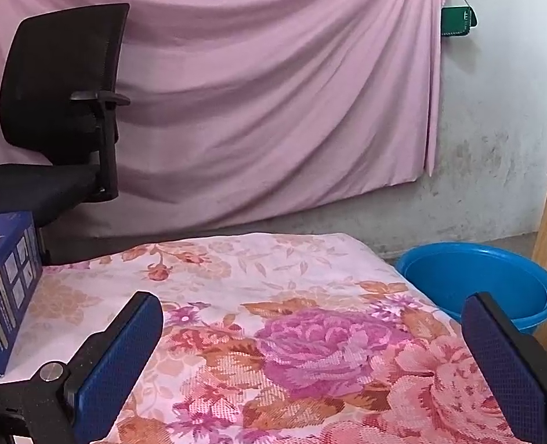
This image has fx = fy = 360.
Quick check: how far is the surface at (207, 302) from the surface at (53, 192)?
(A) 49 centimeters (B) 14 centimeters (C) 32 centimeters (D) 21 centimeters
Answer: A
Quick check: how far is the surface at (173, 48) from the surface at (314, 405)?
(A) 186 centimeters (B) 40 centimeters (C) 112 centimeters (D) 67 centimeters
Answer: C
Quick check: how far is the surface at (449, 218) from the surface at (163, 149)?
(A) 79 centimeters (B) 132 centimeters
Answer: B
